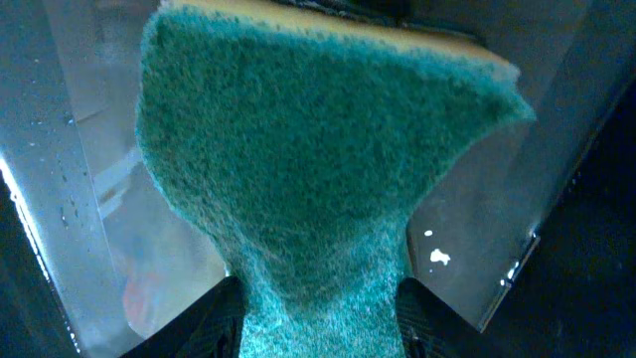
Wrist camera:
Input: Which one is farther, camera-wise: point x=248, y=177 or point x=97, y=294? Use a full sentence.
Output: Between point x=248, y=177 and point x=97, y=294, the more distant from the lens is point x=97, y=294.
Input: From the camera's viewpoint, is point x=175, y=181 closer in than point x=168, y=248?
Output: yep
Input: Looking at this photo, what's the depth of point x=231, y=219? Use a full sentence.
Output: Along the camera's viewing axis, point x=231, y=219 is 7.3 cm out.
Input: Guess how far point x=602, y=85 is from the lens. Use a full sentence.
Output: Relative to the camera, point x=602, y=85 sits at a depth of 7.9 cm.
